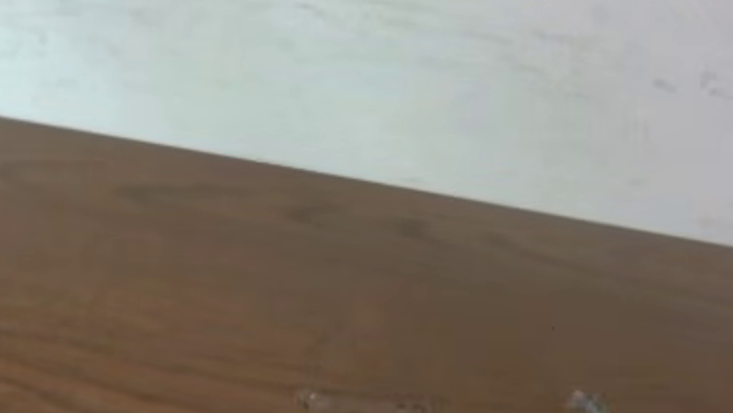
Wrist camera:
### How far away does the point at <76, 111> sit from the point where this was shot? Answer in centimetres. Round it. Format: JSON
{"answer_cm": 59}

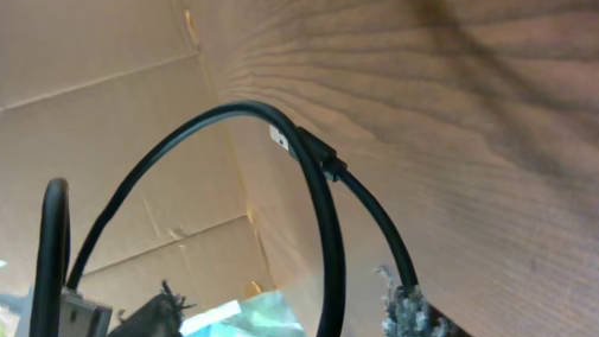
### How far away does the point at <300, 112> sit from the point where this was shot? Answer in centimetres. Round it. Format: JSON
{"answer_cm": 32}

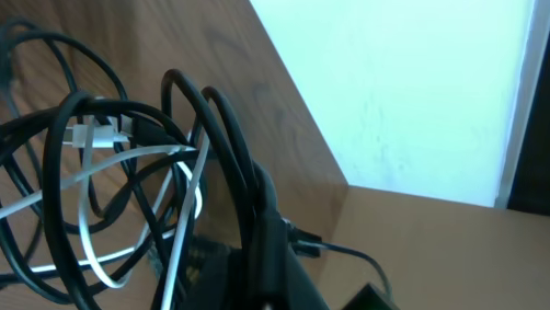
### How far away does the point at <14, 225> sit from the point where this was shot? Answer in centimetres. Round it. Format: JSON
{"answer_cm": 30}

